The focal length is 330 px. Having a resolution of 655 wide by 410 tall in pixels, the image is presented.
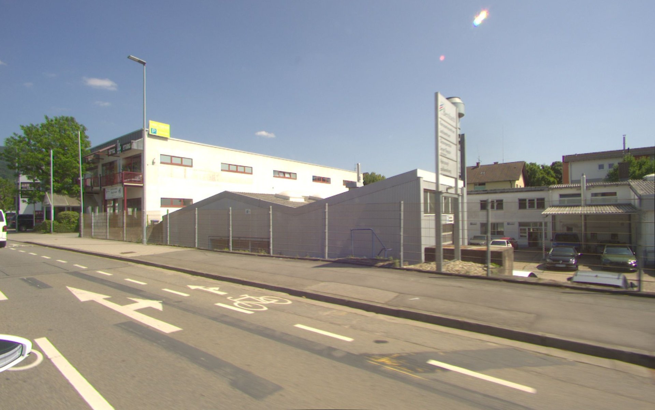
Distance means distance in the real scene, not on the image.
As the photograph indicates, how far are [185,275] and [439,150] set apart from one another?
754 centimetres

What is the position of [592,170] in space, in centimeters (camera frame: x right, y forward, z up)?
(4295, 5434, 633)

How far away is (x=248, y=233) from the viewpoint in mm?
20275

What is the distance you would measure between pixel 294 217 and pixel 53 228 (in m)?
24.6

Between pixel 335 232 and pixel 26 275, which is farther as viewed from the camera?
pixel 335 232

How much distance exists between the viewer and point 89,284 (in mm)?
7636

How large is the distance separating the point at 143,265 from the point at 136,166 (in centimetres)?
2842

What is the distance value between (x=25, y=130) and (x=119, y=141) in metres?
7.98

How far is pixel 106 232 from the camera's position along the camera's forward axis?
21.2 meters

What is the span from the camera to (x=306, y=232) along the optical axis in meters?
17.4

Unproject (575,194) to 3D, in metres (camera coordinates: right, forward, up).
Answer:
(23.45, 31.68, 1.54)

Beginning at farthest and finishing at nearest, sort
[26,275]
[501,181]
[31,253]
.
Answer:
[501,181] → [31,253] → [26,275]

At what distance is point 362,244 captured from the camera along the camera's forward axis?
15.3 meters

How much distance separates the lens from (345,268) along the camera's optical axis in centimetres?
897

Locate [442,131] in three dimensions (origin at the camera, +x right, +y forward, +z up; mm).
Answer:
(3028, 8859, 2029)

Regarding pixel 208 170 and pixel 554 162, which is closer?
pixel 208 170

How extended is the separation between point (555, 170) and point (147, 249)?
80.1 metres

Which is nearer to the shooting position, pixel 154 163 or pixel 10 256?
pixel 10 256

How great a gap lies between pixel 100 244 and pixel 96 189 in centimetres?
2103

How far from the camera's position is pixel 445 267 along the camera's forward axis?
9.00 metres

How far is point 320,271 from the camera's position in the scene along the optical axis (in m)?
8.67

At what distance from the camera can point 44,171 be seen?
3466 centimetres

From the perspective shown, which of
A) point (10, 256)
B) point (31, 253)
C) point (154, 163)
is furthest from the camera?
point (154, 163)
